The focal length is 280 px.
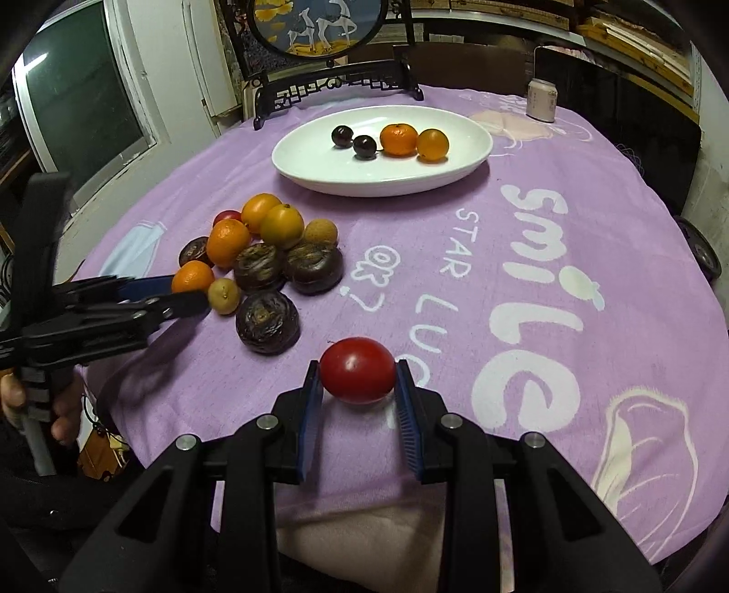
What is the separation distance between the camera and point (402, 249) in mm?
206

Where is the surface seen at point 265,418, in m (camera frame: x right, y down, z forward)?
(-0.029, 0.036, 0.076)

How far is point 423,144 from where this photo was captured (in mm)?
263

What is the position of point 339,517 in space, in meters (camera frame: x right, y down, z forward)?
(-0.010, 0.099, 0.097)

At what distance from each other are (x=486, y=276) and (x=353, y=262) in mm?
96

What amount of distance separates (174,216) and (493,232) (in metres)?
0.375

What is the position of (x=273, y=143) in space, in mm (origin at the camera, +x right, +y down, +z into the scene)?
(-144, -253, 394)

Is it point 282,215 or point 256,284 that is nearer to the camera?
point 256,284

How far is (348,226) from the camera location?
0.761 feet

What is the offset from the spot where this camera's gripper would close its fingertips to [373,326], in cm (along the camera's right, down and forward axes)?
(0.7, -1.9, 3.8)

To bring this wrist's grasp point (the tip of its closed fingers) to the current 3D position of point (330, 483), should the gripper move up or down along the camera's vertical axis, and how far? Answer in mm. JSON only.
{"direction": "down", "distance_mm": 50}

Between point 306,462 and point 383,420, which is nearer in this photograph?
point 306,462

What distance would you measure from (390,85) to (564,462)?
2.446 feet

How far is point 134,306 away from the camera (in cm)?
11.8

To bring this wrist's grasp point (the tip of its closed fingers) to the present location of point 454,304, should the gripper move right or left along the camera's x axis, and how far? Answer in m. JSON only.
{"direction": "right", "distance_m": 0.057}

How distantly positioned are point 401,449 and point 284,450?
7.1 centimetres

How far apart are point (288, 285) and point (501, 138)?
1.205 feet

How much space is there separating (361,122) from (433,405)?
15.95 inches

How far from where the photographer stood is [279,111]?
22.40 inches

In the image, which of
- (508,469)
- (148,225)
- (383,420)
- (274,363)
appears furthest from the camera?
(148,225)

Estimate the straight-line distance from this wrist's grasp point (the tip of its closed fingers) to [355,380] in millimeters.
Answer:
28

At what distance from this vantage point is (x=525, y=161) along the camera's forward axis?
0.908 ft

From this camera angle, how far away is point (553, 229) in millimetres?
198

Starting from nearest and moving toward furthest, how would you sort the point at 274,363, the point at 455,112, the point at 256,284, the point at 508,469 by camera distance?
the point at 508,469
the point at 274,363
the point at 256,284
the point at 455,112

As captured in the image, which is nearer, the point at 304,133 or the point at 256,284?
the point at 256,284

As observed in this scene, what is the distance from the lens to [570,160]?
0.897ft

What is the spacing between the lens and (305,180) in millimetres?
231
